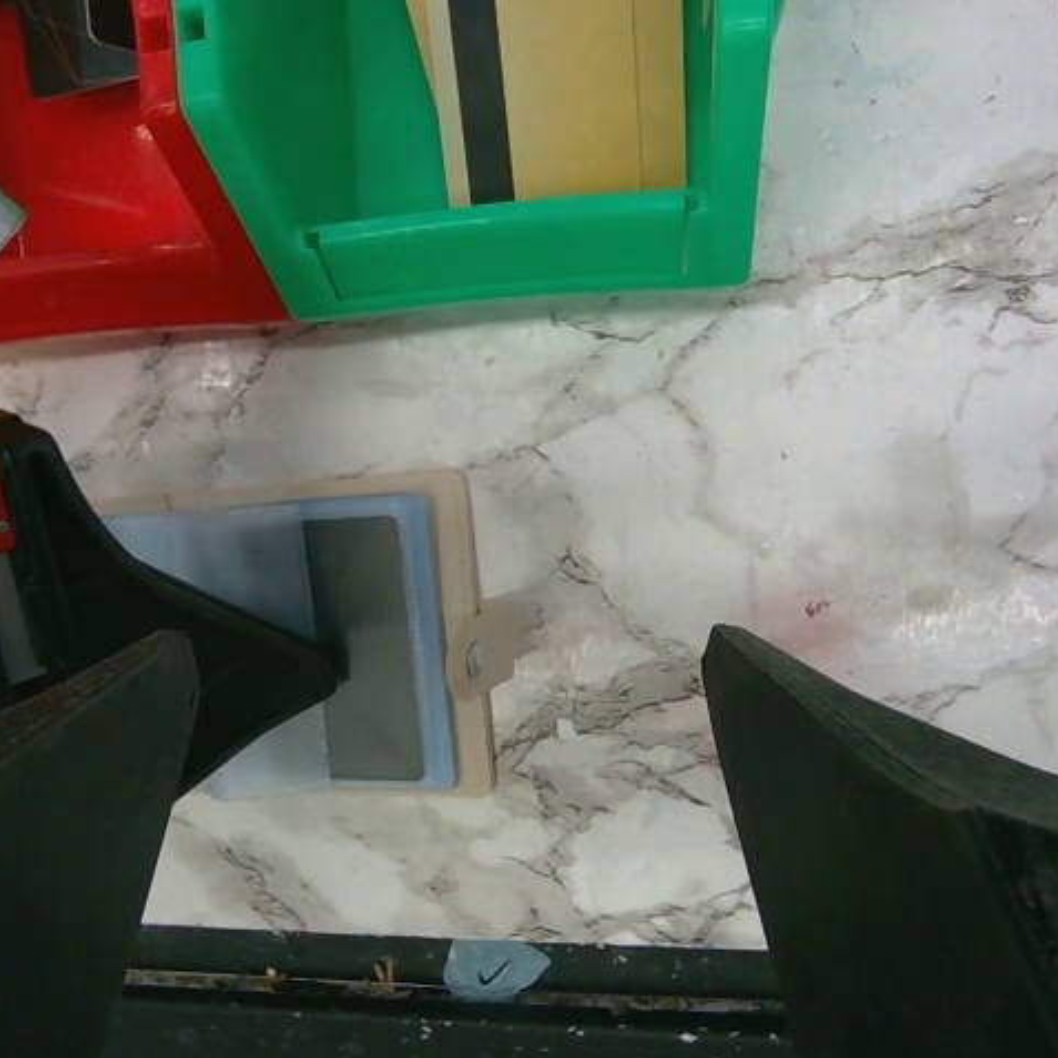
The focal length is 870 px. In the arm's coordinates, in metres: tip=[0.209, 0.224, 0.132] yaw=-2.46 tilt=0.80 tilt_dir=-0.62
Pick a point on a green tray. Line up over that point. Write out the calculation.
Green tray: at (307, 98)
Spot straight below the gripper: (567, 559)
Error right in the image: about -0.059 m
Error up in the image: about 0.124 m
Image right, in the arm's axes = (cos(yaw), sin(yaw)) = (cos(-2.46), sin(-2.46)) = (-0.777, -0.630)
Image up, in the arm's axes = (-sin(yaw), cos(yaw)) = (0.630, -0.777)
Move = error right * image right + error up * image up = -0.059 * (-0.777, -0.630) + 0.124 * (0.630, -0.777) = (0.124, -0.059) m
New position = tip + move = (0.209, 0.224) + (0.124, -0.059) = (0.333, 0.165) m
Length of the move = sqrt(0.124^2 + (-0.059)^2) = 0.137 m
Already lined up (within 0.02 m)? 0.137 >= 0.02, so no
